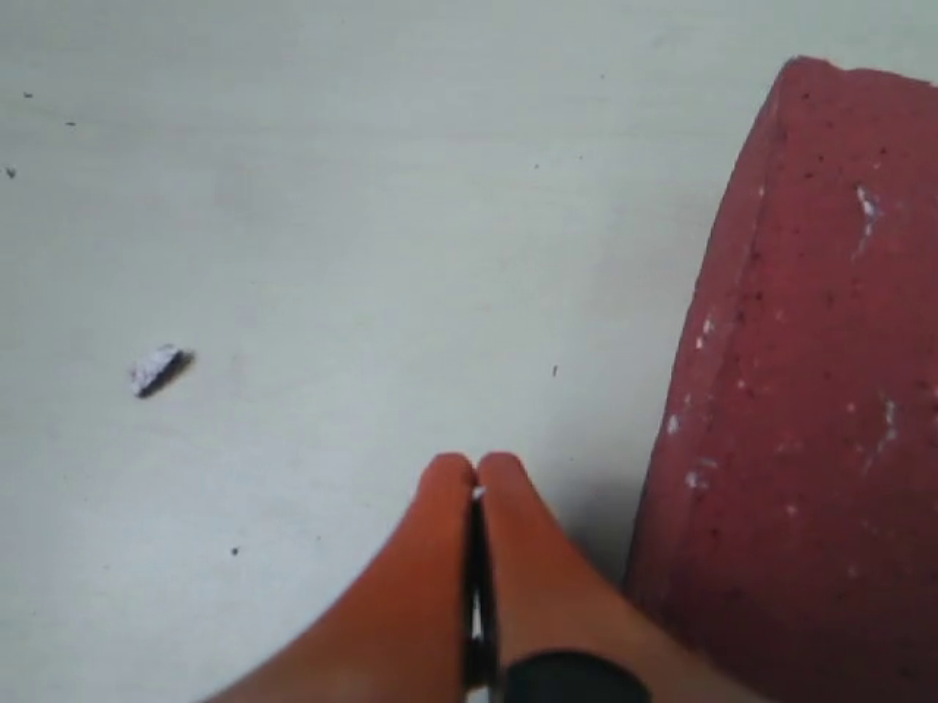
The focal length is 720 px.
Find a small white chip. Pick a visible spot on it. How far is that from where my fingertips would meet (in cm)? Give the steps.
Where the fingertips would meet: at (476, 511), depth ~ 12.0 cm
Small white chip: at (154, 371), depth ~ 17.9 cm
Forward = object depth - fingertip depth = 17.9 - 12.0 = 5.9 cm
Right of the fingertips ~ -7.8 cm
Down from the fingertips ~ -1.9 cm
Straight-line distance = sqrt(forward**2 + right**2 + down**2) = sqrt(5.9**2 + (-7.8)**2 + (-1.9)**2) = 10.0 cm
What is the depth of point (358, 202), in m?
0.19
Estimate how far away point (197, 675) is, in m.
0.16
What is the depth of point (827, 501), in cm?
10.7
